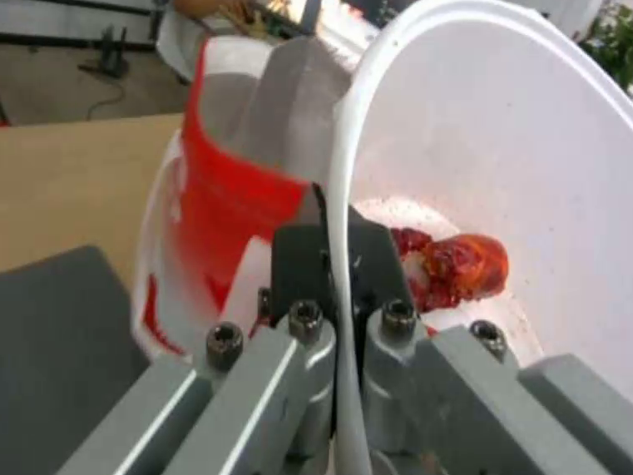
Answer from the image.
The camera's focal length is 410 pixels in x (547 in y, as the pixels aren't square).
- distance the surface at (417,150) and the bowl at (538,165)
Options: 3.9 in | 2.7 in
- 2.7 in
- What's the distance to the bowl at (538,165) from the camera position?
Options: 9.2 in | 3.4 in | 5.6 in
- 9.2 in
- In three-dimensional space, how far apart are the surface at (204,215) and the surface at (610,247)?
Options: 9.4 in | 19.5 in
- 9.4 in
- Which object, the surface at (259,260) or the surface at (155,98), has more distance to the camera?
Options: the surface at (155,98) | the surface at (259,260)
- the surface at (155,98)
